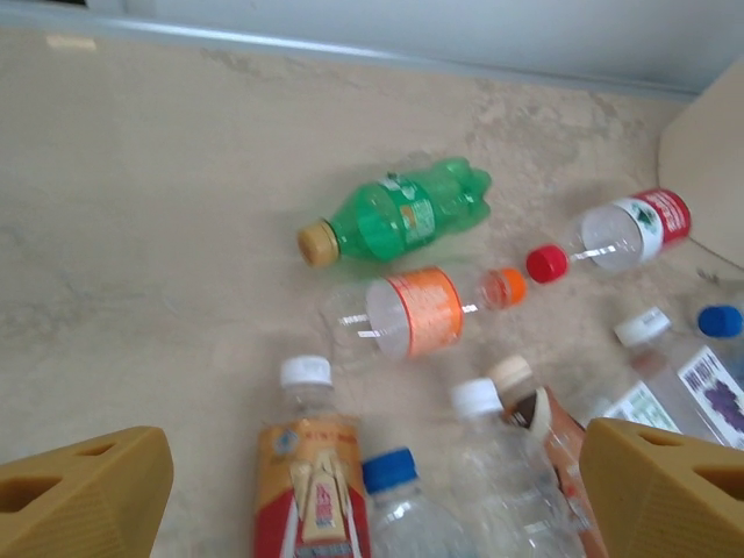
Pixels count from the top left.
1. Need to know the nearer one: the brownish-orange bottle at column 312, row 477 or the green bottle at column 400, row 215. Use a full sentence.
Of the brownish-orange bottle at column 312, row 477 and the green bottle at column 400, row 215, the lower depth value goes to the brownish-orange bottle.
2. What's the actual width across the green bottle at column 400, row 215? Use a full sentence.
A grasp on the green bottle at column 400, row 215 requires a jaw opening of about 0.056m.
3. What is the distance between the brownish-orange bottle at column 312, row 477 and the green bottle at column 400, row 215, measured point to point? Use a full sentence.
The straight-line distance between the brownish-orange bottle at column 312, row 477 and the green bottle at column 400, row 215 is 0.177m.
